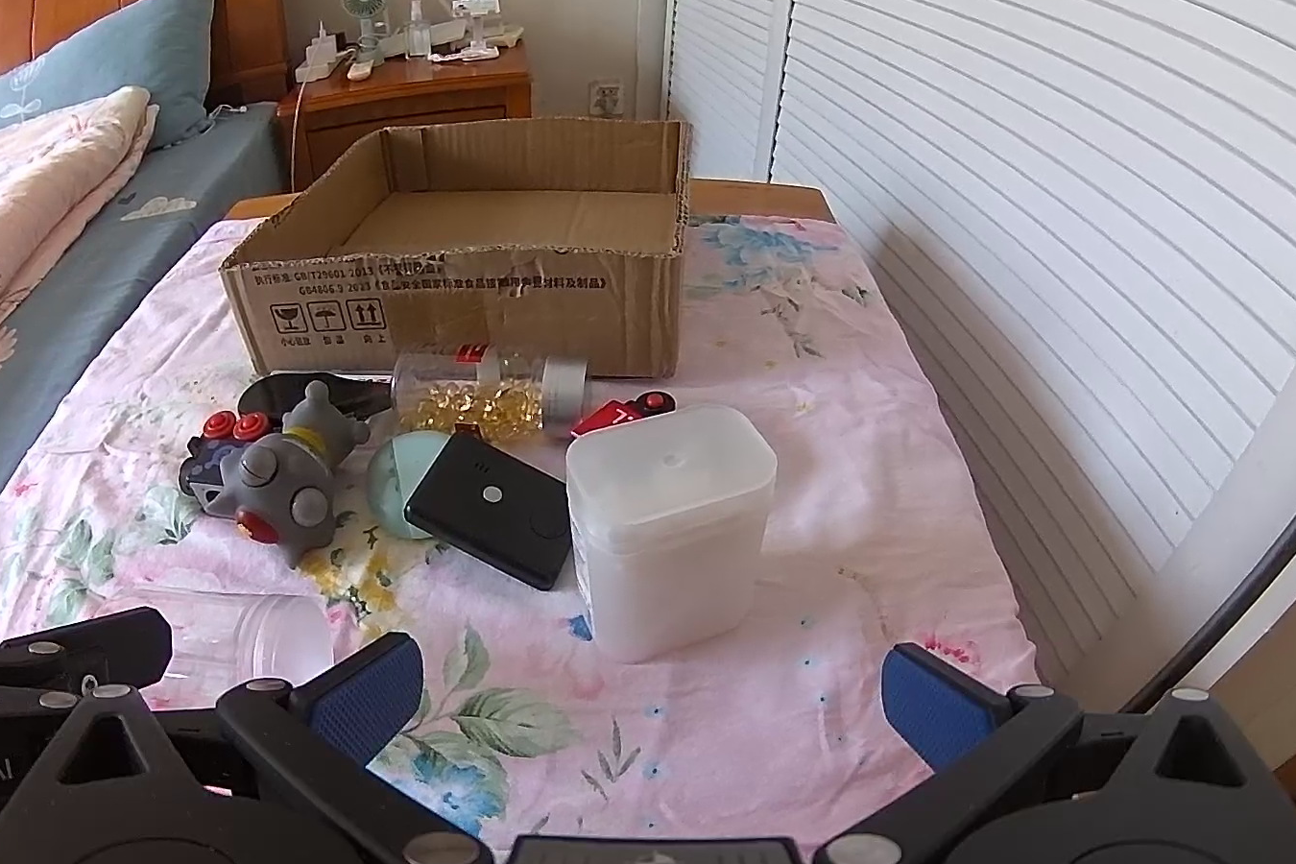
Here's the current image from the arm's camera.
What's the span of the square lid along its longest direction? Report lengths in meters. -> It comes to about 0.067 meters.
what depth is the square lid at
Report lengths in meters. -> It's about 0.218 meters away.
